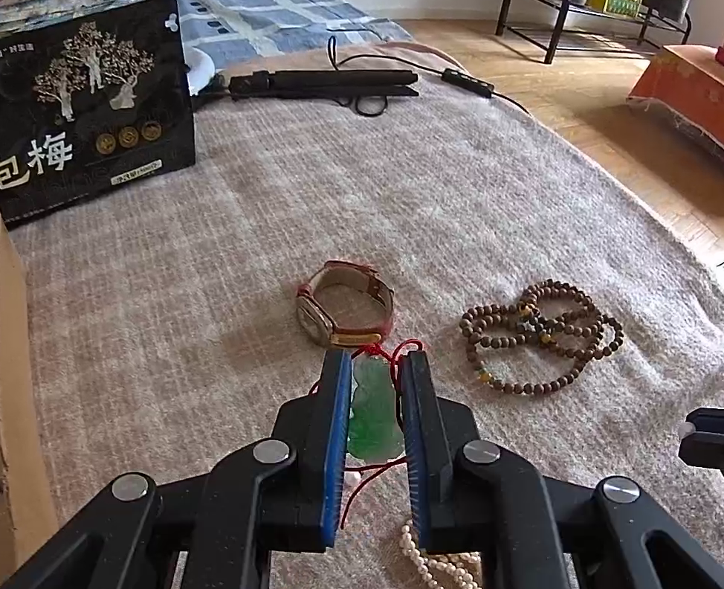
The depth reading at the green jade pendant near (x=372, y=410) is 4.7 inches.
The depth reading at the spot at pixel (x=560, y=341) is 11.4 inches.
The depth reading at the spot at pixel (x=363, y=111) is 18.3 inches.
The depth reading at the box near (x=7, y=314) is 7.8 inches.
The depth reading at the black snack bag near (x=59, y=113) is 10.9 inches.
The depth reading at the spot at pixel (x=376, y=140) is 16.8 inches.
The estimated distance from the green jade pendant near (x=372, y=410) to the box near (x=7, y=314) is 8.5 inches.
